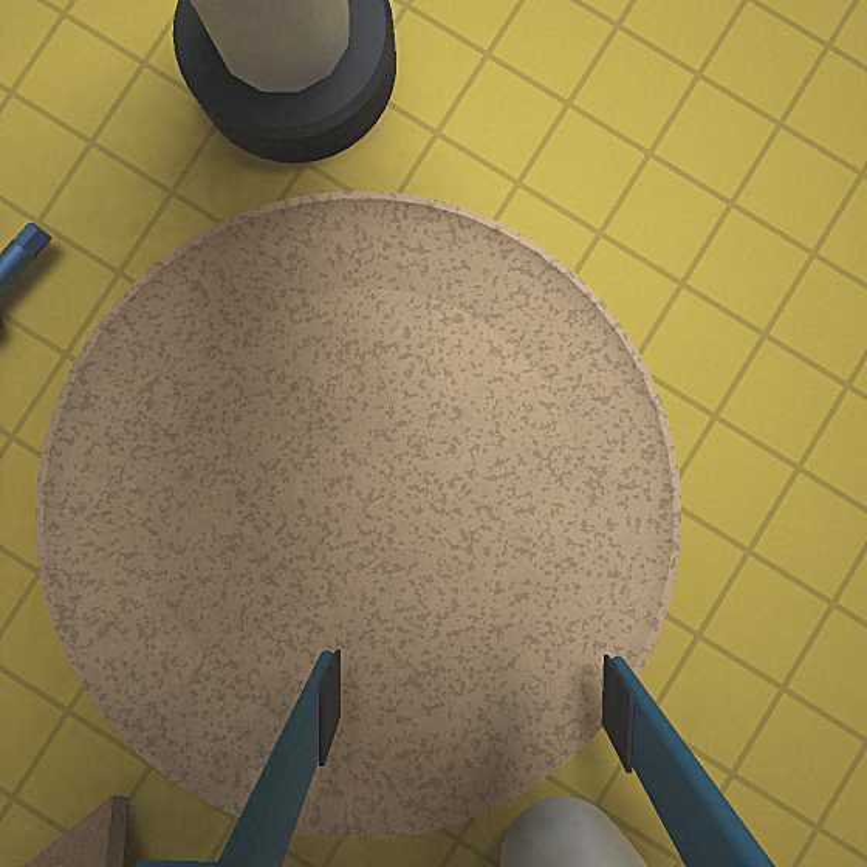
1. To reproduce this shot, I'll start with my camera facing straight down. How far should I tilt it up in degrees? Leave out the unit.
2
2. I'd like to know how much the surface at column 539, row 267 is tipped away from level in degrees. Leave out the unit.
42
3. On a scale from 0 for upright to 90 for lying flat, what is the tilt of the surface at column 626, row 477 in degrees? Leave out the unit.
65
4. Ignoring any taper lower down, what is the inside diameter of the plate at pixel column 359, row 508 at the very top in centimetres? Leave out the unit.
25
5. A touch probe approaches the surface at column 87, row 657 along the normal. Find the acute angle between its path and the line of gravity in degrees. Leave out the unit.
45
